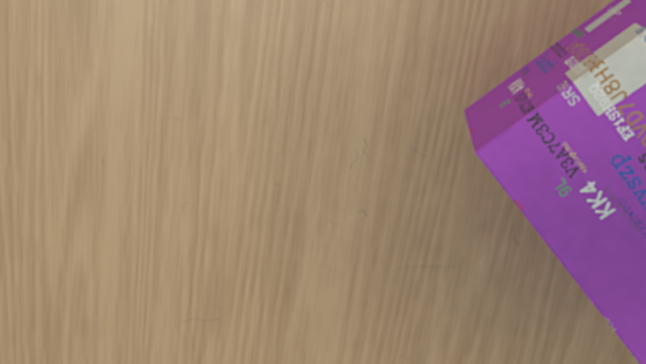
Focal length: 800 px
> What's the range from the camera to pixel (323,143), in centimetres? Number only.
30.3
> What depth would a depth sensor at the camera report for pixel (460,83), in centimetres? Number only.
29.0
> What depth does the camera see pixel (394,13) at, in centimetres? Number only.
28.4
> Say the depth of pixel (125,80). Report lengths in centimetres. Number only.
30.3
> Where along the depth axis is pixel (425,17), counting from the camera, in centimetres? Number only.
28.3
> For this image, determine the depth of pixel (488,197). Report lengths in centimetres. Number only.
30.3
> Tell me the distance from the viewpoint to pixel (487,61). Report lengths in centimetres. Number only.
28.6
